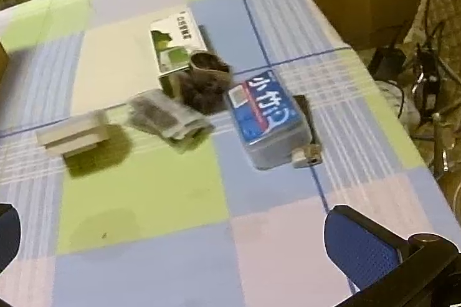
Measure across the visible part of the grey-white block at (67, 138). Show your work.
Real size ≈ 6.6 cm
Opposite edges: (43, 147), (110, 123)
Apparent size = sqrt((110 - 43)^2 + (147 - 123)^2) = 71 px
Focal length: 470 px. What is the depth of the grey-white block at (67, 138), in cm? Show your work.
Depth = focal length * real size / apparent size = 470 * 6.6 / 71 = 43.7 cm
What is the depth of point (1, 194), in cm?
44.2
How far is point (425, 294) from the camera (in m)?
0.068
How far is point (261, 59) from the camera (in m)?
0.499
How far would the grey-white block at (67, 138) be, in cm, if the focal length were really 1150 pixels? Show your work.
Depth = focal length * real size / apparent size = 1150 * 6.6 / 71 = 106.9 cm
